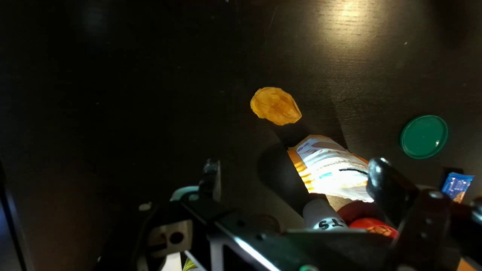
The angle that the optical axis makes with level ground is 71 degrees.
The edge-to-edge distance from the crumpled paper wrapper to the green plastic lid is 20.6 centimetres.
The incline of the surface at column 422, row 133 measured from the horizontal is 1 degree.
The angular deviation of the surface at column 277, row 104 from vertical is 87 degrees.
